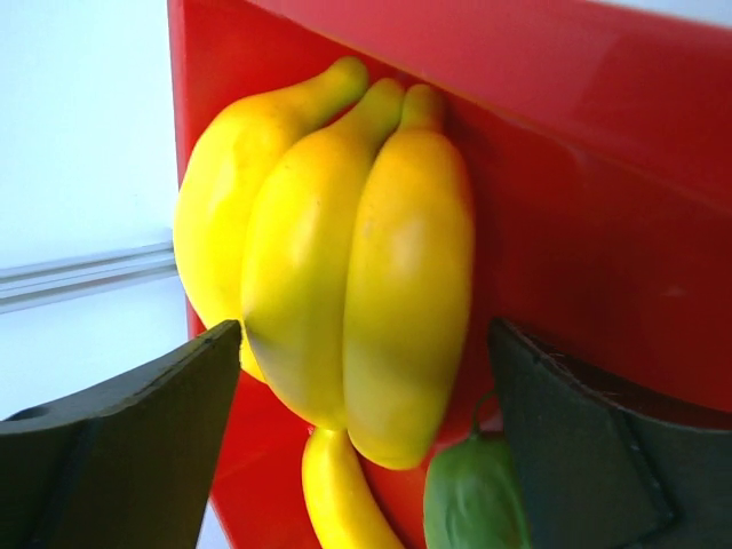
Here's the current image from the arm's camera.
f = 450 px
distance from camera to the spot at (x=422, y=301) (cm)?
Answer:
11 cm
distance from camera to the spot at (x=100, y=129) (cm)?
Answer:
41 cm
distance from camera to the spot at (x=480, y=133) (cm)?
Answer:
14 cm
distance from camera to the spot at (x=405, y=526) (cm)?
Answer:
23 cm
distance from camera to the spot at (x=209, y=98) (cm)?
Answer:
15 cm
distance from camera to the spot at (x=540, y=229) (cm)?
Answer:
13 cm
